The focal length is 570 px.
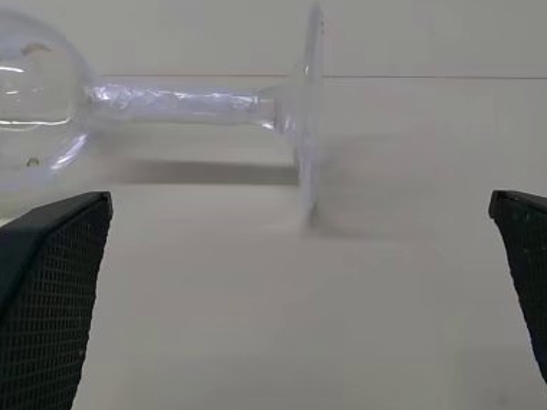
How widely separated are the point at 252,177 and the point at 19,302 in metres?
0.152

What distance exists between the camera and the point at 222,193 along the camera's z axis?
20.7 centimetres

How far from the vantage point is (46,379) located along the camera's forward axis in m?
0.072

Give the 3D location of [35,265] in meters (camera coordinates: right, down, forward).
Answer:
(-0.029, 0.007, 0.069)

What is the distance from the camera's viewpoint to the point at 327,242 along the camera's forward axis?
0.185 metres

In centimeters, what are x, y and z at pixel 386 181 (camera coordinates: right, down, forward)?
(4.1, -0.9, 21.1)

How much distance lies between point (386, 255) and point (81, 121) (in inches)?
4.97

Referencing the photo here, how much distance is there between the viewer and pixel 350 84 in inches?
11.18

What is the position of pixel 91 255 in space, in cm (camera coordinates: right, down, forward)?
(-3.0, 0.8, 9.1)

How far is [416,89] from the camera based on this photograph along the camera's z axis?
281 millimetres

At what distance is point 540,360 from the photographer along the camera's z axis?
0.295ft

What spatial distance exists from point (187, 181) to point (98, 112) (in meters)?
0.047

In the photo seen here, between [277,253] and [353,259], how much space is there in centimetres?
2.4

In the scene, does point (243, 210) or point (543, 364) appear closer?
point (543, 364)

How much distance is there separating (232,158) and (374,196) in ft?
0.186

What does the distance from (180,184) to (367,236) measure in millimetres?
71

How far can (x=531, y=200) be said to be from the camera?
0.095m

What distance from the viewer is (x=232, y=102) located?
0.223m

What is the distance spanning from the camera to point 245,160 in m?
0.221
